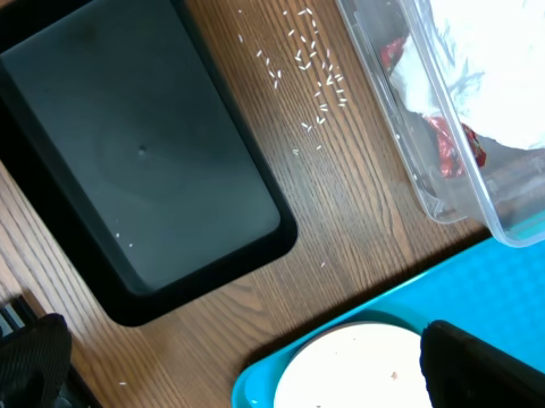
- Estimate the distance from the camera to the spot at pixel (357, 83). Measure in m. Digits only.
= 0.33
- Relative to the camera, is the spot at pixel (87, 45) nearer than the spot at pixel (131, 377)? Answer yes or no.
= yes
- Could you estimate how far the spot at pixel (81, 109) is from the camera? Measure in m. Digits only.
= 0.31
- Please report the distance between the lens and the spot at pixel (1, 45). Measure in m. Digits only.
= 0.29
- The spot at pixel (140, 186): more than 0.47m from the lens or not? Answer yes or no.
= no
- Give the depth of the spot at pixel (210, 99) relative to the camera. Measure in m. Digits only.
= 0.32
